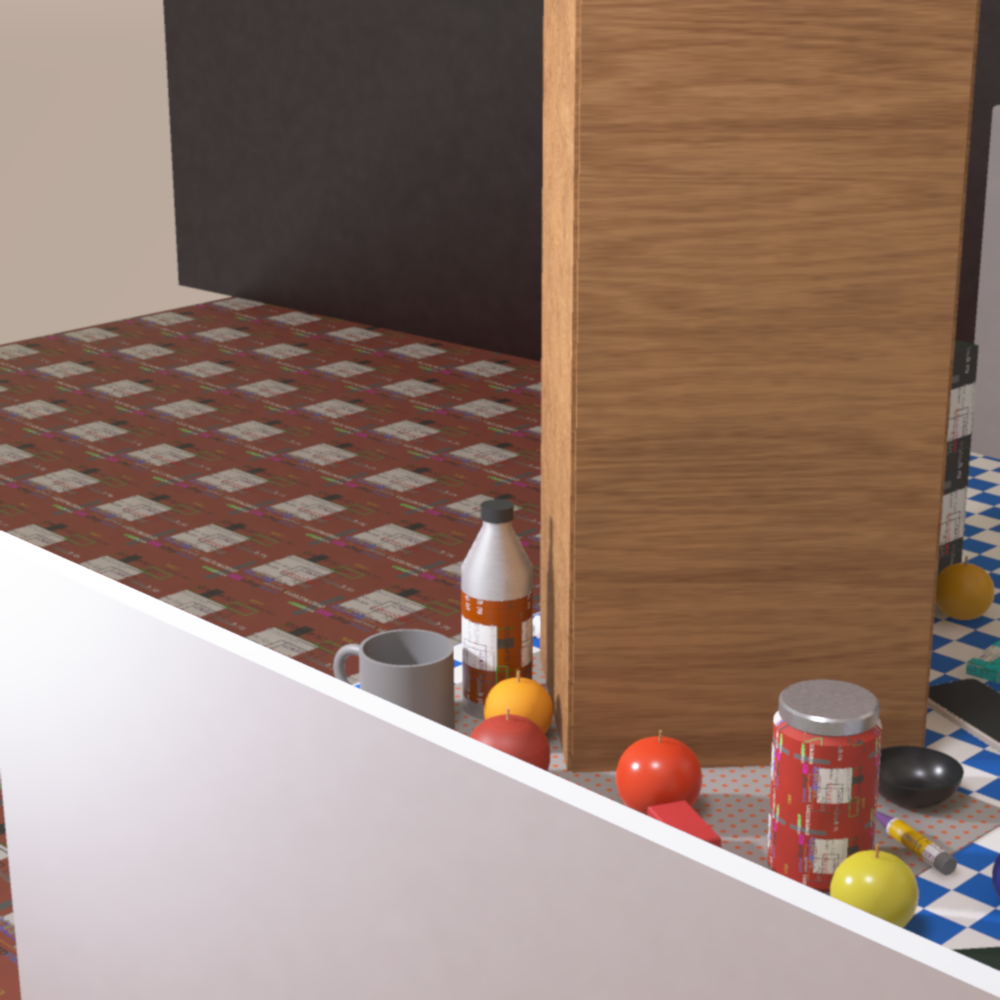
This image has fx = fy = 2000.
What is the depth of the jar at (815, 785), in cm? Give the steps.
Real span ≈ 8.0 cm
Edge pixels: (771, 783), (877, 788)
Span in pixels = √((877 − 771)² + (788 − 783)²) = 106 px
Distance from the camera = focal length × real span ÷ span in pixels = 2000 × 8.0 ÷ 106 = 150.9 cm
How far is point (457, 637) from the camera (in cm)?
410.2
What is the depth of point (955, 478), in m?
2.097
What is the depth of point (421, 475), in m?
5.097
